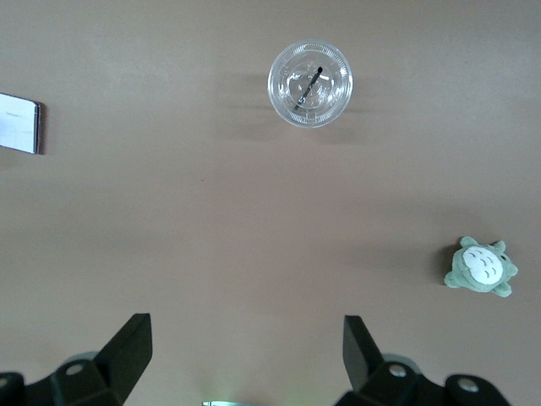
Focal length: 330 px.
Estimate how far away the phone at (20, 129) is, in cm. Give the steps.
Physical span ≈ 8.5 cm
Edges: (20, 97), (20, 150)
Span in pixels = 150 − 97 = 53 px
Distance from the camera = focal length × physical span / span in pixels = 330 × 8.5 / 53 = 52.9 cm
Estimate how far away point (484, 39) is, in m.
0.492
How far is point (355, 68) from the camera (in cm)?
50.9
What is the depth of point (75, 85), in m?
0.529
